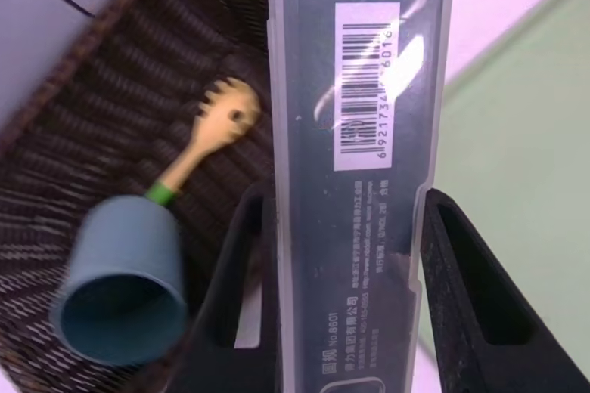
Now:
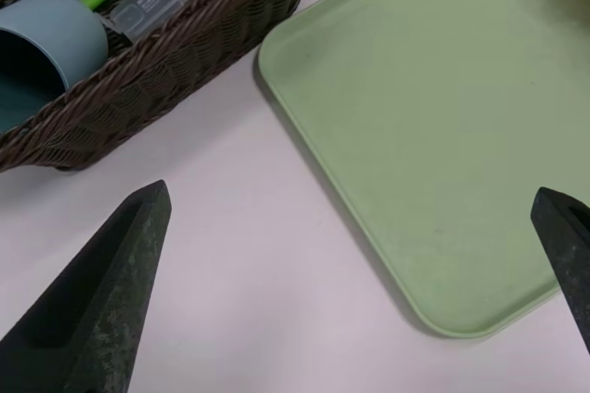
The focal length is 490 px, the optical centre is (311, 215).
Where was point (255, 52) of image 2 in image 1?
hidden
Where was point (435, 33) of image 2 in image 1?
[522, 156]
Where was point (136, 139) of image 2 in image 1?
hidden
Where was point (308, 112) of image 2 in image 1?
hidden
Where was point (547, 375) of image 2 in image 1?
out of view
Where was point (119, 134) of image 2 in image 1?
hidden
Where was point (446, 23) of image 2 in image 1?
[533, 143]
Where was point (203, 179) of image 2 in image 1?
hidden
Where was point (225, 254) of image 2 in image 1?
out of view
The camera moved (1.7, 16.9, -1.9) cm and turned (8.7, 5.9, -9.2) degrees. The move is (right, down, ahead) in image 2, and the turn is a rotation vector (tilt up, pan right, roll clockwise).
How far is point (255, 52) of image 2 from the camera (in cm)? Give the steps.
Match in image 1: hidden, so can't triangulate
Estimated depth ~ 38.9 cm
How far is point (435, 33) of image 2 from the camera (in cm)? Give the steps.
Match in image 1: (522, 156)
Lens distortion: small
Corrected for the turn = (522, 156) rotated by (-8.7, -5.9, 9.2) degrees = (465, 260)
Shift in y = 260 - 33 = 227 px
Pixels from centre = 260 - 215 = 45 px
Depth = (focal length * move down - pixels from centre * move ahead) / shift = (490 * 16.9 - 45 * (-1.9)) / 227 = (8281 - (-85.5)) / 227 = 8366.5 / 227 = 36.9 cm
